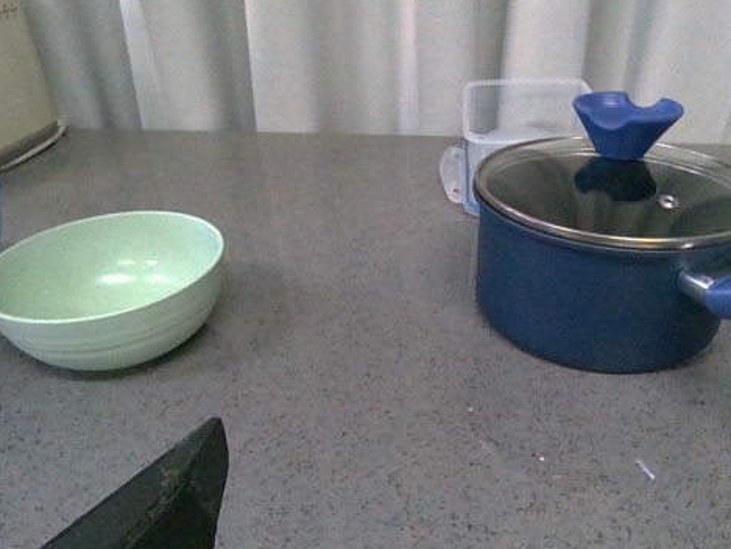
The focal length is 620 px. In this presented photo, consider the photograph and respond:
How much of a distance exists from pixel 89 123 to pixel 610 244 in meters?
0.748

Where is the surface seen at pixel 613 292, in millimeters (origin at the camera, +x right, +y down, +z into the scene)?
(131, 9, 318)

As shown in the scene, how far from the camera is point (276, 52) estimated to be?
752mm

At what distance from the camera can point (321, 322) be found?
0.414 metres

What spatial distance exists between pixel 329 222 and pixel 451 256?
125 mm

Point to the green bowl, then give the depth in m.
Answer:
[100, 289], 0.431 m

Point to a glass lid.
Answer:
[613,217]

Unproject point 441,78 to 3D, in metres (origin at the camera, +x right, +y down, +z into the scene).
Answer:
(0.091, -0.230, 0.732)

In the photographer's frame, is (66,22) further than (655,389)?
Yes

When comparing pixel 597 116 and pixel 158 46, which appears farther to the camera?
pixel 158 46

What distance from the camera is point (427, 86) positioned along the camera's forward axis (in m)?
0.740

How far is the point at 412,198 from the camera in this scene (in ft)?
1.951

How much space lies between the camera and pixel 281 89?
0.776 m

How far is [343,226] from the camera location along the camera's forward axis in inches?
21.55

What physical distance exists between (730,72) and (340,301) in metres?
0.551

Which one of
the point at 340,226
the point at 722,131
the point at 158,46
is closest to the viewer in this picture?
the point at 340,226

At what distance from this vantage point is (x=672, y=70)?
68.9 centimetres

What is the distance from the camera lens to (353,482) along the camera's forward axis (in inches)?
11.48

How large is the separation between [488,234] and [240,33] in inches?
21.21
